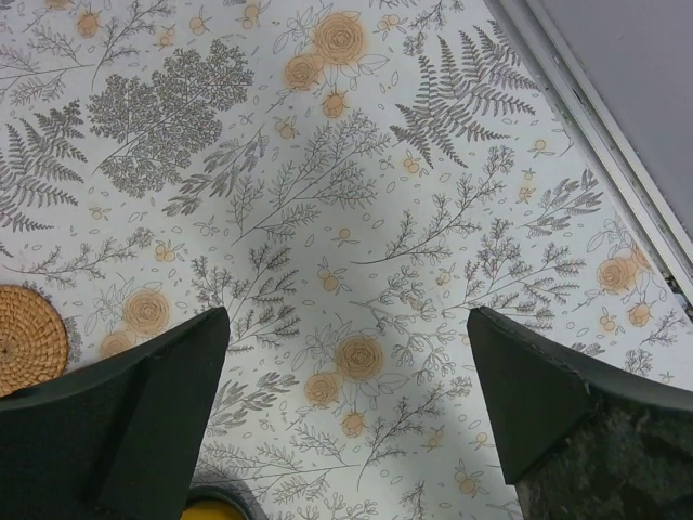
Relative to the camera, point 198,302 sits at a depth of 35.3 centimeters.
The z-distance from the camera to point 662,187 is 34.7 centimeters.
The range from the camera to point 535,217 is 34.7 centimeters.
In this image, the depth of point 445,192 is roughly 34.9 centimeters.
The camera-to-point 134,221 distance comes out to 35.4 centimeters.
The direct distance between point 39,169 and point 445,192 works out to 34.3 centimeters.
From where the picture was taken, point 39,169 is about 35.6 centimeters away.
